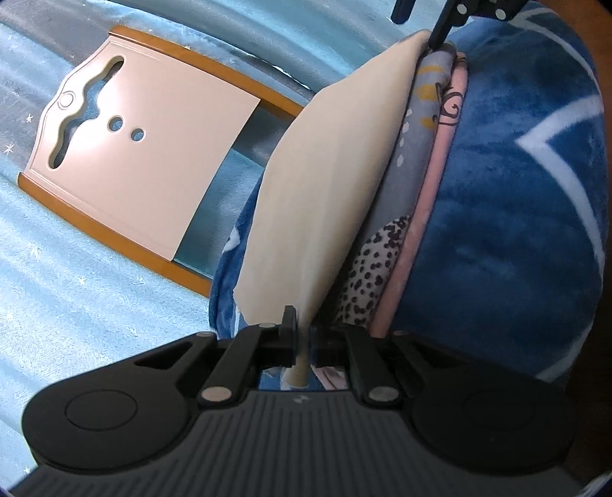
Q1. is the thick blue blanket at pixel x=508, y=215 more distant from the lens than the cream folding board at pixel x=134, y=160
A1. no

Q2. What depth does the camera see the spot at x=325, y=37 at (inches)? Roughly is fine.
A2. Roughly 18 in from the viewpoint.

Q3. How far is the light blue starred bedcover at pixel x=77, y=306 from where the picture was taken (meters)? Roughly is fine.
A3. It's 0.33 m away.

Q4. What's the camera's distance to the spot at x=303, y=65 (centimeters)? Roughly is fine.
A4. That's 47 cm.

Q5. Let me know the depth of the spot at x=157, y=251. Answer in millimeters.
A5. Close to 414 mm.

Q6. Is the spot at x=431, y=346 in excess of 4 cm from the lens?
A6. yes

